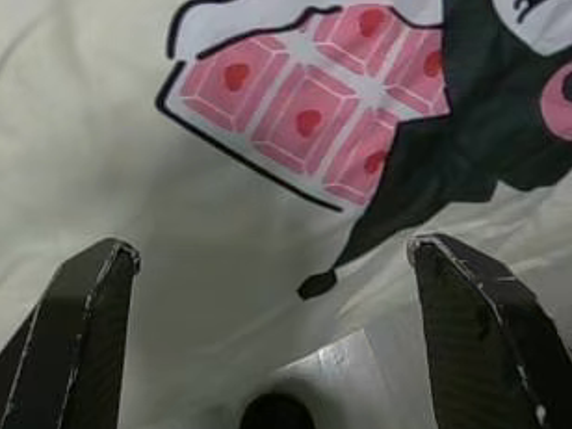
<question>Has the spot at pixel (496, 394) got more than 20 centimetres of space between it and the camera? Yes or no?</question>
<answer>no</answer>
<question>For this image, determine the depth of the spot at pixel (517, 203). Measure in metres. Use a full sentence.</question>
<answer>The spot at pixel (517, 203) appears at a camera distance of 0.303 metres.</answer>
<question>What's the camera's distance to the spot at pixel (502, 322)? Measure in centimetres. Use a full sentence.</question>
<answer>Seen from the camera, the spot at pixel (502, 322) lies at a depth of 8.7 centimetres.</answer>
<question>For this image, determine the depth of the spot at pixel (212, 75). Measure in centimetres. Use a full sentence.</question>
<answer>The spot at pixel (212, 75) lies at roughly 23.1 centimetres from the camera.</answer>
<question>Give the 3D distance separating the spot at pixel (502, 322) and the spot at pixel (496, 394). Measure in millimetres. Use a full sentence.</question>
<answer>The direct distance between the spot at pixel (502, 322) and the spot at pixel (496, 394) works out to 8 millimetres.</answer>
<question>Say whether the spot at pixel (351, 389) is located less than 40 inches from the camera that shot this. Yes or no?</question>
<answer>yes</answer>
